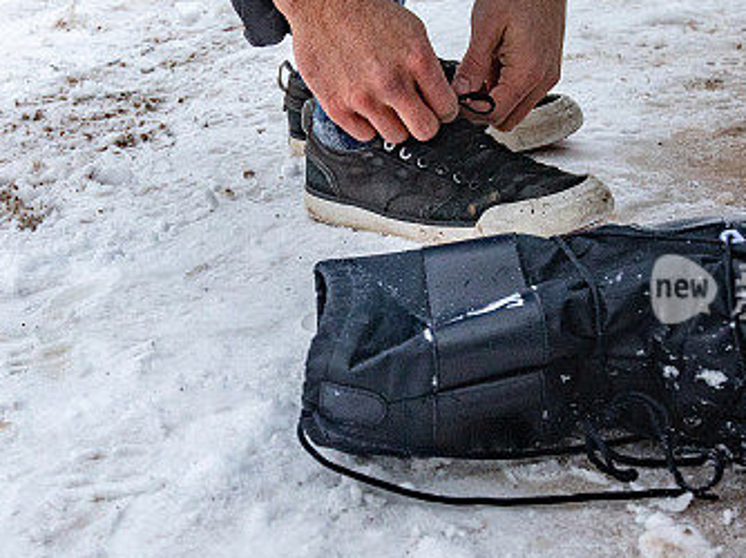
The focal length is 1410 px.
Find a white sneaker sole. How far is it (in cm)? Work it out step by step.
Location: (492, 219)
Opposite edges: (311, 217), (610, 210)
Size in pixels = sqrt((610 - 311)^2 + (217 - 210)^2) = 299 px
Actual size: about 25.9 cm
Distance from the camera = focal length * actual size / size in pixels = 1410 * 25.9 / 299 = 122.1 cm
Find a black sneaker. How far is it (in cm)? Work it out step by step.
Location: (519, 139)
Opposite edges: (284, 101), (579, 126)
Size in pixels = sqrt((579 - 284)^2 + (126 - 101)^2) = 296 px
Actual size: about 29.4 cm
Distance from the camera = focal length * actual size / size in pixels = 1410 * 29.4 / 296 = 140.0 cm
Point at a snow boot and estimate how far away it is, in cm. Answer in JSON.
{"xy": [651, 362], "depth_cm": 95.6}
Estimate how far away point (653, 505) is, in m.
0.94
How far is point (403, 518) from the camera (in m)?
0.95
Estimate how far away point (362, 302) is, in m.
0.99
